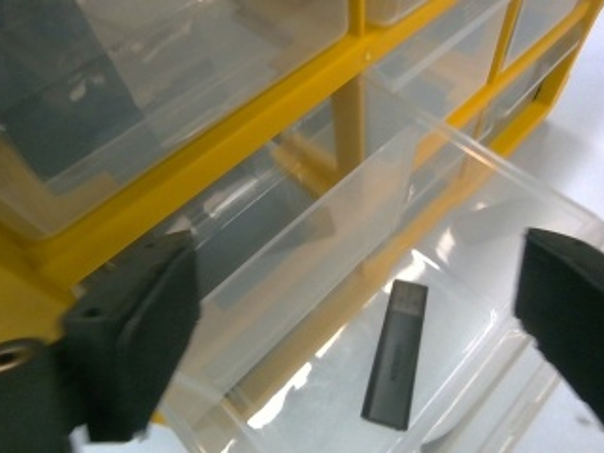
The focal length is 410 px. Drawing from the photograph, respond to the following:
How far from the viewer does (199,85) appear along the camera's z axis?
109 mm

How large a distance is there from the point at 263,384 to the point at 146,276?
218 mm

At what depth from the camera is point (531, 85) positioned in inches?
10.95

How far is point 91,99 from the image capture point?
0.092 meters

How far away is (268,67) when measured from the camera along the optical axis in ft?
0.395

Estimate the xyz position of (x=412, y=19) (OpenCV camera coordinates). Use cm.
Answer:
(4.0, -7.4, 14.4)

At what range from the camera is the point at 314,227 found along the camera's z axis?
0.135 metres

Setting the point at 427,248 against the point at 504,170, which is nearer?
the point at 504,170

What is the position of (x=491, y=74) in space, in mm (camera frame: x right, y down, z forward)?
(116, -93, 243)

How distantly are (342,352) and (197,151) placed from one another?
0.214m

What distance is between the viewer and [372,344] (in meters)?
0.291

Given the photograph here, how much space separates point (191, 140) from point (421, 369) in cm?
23.3

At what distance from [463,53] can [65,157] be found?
188 millimetres

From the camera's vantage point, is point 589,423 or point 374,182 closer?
point 374,182

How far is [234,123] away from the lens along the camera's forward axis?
121 millimetres

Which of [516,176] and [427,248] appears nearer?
[516,176]

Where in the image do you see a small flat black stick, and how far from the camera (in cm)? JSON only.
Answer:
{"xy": [395, 353], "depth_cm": 16.2}

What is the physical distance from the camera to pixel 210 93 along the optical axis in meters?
0.112
